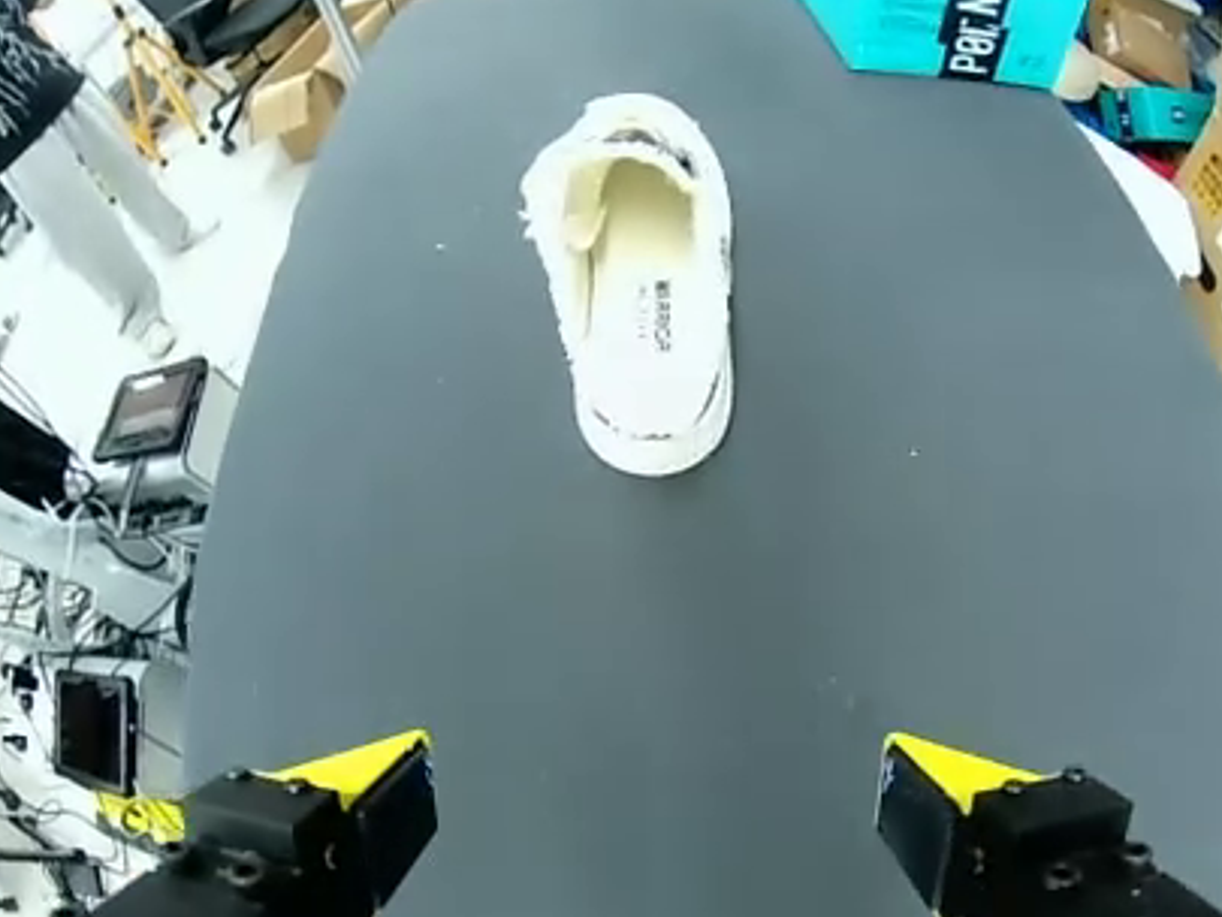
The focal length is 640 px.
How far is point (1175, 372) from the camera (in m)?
0.315
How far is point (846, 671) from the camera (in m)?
0.273
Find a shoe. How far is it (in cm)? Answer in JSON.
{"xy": [644, 282], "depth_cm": 33.6}
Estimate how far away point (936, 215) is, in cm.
37.0
